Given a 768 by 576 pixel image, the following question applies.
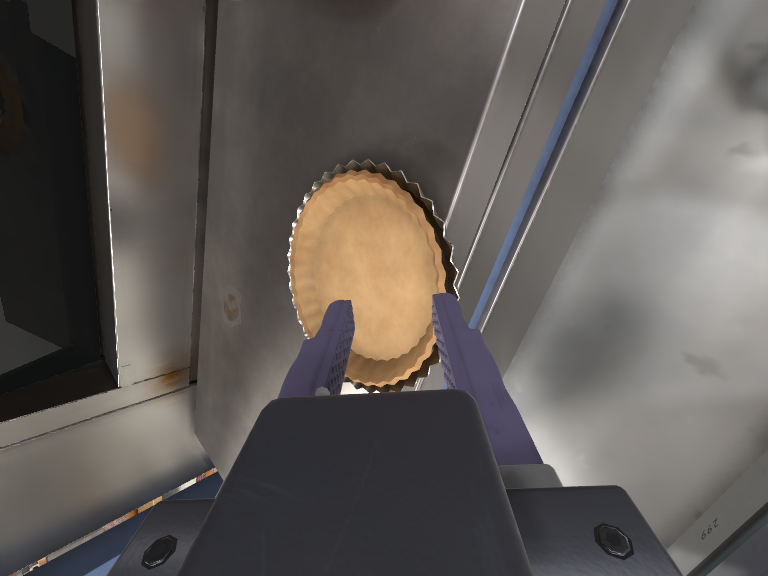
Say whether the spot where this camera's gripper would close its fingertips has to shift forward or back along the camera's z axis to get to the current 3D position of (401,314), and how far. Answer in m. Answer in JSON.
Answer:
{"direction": "forward", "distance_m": 0.162}

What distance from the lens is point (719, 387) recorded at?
0.62 meters

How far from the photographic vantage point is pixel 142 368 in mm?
647

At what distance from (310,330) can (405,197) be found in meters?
0.20

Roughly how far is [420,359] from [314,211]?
0.646ft

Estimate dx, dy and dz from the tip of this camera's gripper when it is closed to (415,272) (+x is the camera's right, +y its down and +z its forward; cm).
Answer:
(2.5, -2.6, 14.4)

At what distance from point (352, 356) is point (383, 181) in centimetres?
19.2

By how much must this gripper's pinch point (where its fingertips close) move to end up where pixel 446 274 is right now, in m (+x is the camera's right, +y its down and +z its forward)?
(0.047, -0.023, 0.109)

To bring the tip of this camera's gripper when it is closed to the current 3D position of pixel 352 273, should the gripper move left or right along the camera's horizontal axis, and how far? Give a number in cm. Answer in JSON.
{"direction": "left", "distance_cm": 3.8}

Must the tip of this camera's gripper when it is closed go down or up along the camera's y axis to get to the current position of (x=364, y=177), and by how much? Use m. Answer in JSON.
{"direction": "up", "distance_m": 0.112}

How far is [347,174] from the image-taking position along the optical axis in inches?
12.60

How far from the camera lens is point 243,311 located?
0.56 metres

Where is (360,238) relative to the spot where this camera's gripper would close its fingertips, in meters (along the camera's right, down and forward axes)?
(-0.029, -0.063, 0.183)

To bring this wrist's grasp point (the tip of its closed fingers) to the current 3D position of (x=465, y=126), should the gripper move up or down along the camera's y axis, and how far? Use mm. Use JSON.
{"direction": "up", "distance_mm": 142}

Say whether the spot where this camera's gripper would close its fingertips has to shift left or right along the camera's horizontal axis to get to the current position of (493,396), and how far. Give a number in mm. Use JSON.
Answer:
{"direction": "right", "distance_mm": 25}

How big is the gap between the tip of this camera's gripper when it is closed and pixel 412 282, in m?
0.15

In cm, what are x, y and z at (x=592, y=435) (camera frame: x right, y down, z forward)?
(47.3, 33.4, 76.9)

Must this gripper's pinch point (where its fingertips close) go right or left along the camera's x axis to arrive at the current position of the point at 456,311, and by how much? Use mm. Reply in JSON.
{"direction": "right", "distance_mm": 26}

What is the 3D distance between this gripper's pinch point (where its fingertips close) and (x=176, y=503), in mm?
119

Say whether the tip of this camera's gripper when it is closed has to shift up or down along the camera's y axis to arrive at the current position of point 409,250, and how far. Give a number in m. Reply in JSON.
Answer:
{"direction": "up", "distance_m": 0.046}
